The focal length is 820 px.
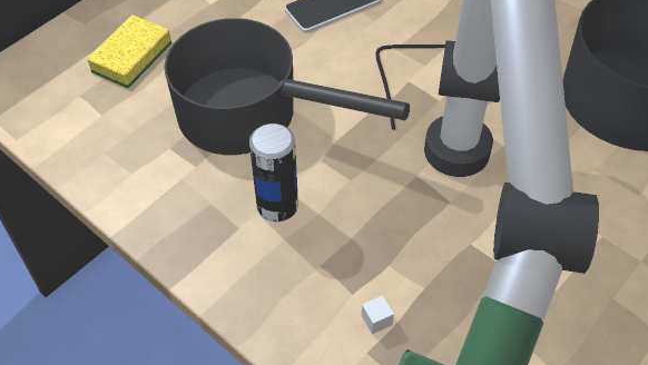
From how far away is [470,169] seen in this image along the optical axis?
106.1cm

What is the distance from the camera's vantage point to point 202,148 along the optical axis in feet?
3.626

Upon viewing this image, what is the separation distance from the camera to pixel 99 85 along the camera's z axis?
118.2cm

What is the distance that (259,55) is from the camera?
116.6 cm

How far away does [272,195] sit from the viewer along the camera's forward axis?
38.76 inches

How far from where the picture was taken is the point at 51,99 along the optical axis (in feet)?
3.824

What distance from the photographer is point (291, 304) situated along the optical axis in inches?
37.91

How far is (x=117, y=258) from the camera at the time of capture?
171.7 cm

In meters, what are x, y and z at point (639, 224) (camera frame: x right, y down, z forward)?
(0.386, 0.051, 1.030)

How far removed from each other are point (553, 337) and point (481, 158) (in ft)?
0.794

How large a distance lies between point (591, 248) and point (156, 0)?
871 mm

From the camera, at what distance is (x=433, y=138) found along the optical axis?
1070 millimetres

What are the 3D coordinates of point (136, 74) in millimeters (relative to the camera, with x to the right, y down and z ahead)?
(-273, -158, 1180)

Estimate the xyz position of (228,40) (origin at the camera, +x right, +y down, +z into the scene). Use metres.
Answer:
(-0.135, -0.201, 1.153)
